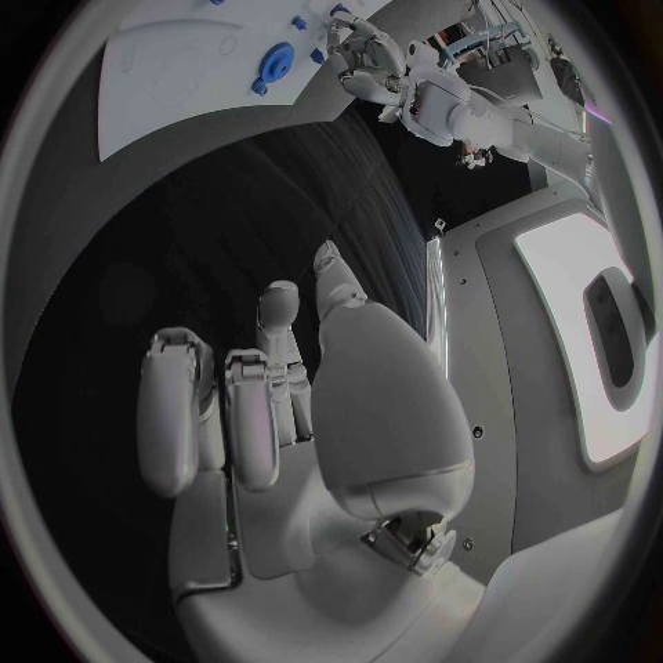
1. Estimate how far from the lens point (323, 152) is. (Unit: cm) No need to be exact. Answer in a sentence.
The depth of point (323, 152) is 95 cm.
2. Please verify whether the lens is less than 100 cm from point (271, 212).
Yes
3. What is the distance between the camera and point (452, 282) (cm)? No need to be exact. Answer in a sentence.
Point (452, 282) sits 189 cm from the camera.
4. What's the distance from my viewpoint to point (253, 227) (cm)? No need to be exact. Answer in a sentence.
The distance between the lens and point (253, 227) is 55 cm.
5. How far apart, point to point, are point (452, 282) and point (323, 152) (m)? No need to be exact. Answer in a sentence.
The real-world distance between point (452, 282) and point (323, 152) is approximately 1.83 m.
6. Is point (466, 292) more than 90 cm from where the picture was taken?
Yes
